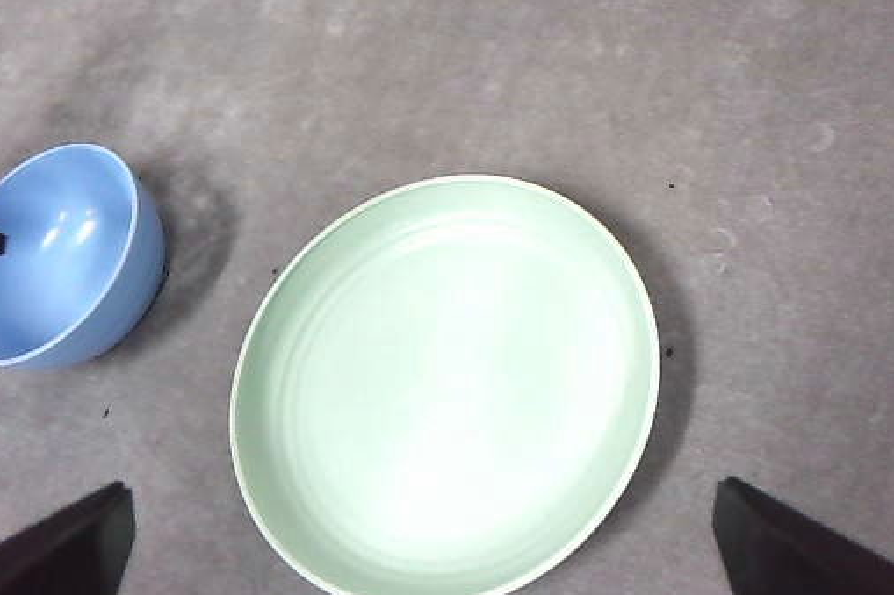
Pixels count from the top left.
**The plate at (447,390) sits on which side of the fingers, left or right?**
From what I can see, right.

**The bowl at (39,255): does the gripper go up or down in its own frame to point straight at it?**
The gripper should go down.

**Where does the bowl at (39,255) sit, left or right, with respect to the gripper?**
I'd say left.

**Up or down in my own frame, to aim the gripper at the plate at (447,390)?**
The gripper should go down.

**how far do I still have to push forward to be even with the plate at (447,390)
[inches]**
That'd be 9 inches.

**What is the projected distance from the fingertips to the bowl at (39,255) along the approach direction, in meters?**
0.36 meters in the pointing direction.

